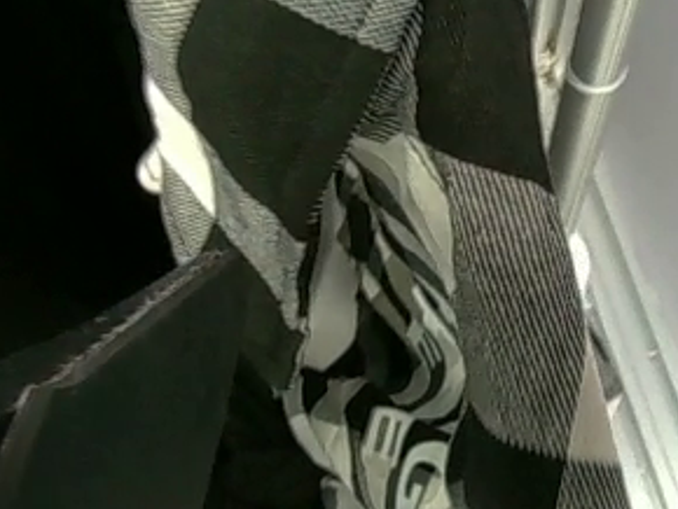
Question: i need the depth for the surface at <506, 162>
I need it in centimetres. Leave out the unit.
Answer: 13.6

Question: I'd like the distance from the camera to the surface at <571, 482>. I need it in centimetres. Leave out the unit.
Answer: 14.4

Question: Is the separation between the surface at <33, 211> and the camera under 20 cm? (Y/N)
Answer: N

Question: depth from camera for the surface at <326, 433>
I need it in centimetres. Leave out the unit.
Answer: 43.0

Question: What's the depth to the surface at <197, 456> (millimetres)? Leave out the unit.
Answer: 138

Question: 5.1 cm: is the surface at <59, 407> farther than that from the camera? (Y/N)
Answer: Y

